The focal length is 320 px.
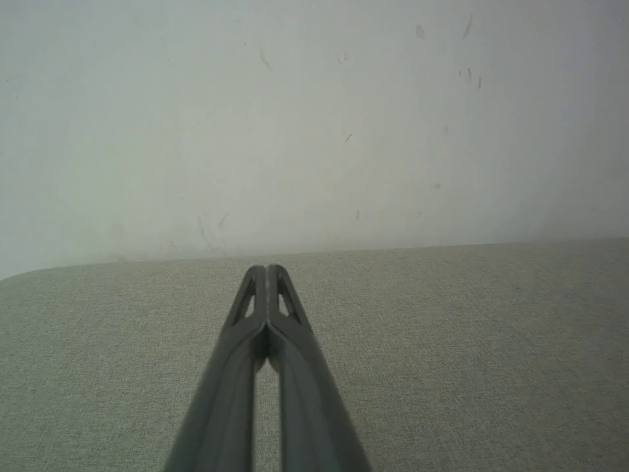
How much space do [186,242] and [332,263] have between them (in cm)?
27.5

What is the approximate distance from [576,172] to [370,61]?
39.6 centimetres

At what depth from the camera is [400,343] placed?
0.926 ft

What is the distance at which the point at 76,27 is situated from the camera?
365 mm

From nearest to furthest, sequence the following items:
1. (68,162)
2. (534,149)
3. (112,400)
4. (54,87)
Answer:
(112,400) < (54,87) < (68,162) < (534,149)

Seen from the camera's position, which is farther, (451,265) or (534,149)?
(534,149)

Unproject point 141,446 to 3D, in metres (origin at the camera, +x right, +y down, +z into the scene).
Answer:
(-0.114, 0.140, 0.193)

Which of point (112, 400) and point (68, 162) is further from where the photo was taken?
point (68, 162)

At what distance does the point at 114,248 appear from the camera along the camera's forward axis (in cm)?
52.3

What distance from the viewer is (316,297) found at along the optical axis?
33.6cm

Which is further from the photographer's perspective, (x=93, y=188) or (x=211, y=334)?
(x=93, y=188)

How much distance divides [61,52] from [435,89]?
0.50 metres

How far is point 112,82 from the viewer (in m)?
0.40

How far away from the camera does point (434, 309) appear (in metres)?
0.33

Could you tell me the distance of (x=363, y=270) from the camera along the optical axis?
15.41 inches

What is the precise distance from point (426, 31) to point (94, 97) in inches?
17.52

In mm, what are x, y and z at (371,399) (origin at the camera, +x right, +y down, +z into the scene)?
(41, 119, 234)

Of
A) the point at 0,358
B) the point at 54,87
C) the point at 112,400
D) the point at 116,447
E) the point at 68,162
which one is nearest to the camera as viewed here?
the point at 116,447

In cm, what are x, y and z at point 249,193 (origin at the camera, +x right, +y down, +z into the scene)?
(-10.3, -6.8, 50.6)

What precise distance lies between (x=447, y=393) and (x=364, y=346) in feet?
0.23

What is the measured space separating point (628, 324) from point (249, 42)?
1.663 feet

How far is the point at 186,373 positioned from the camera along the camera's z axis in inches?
9.56

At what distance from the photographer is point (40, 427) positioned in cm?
19.9
